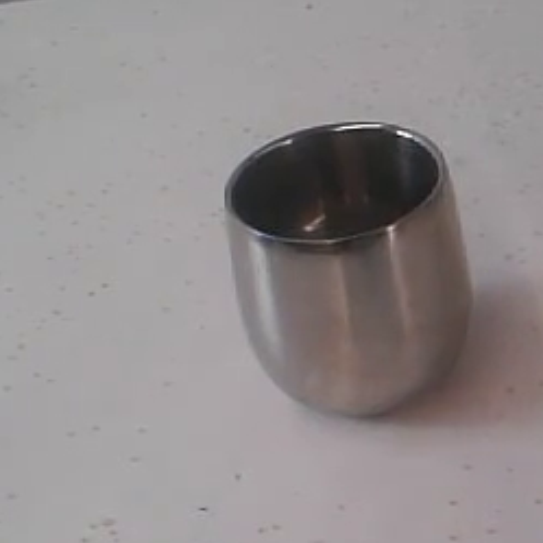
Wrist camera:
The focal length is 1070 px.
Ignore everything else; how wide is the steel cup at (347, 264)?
72 millimeters
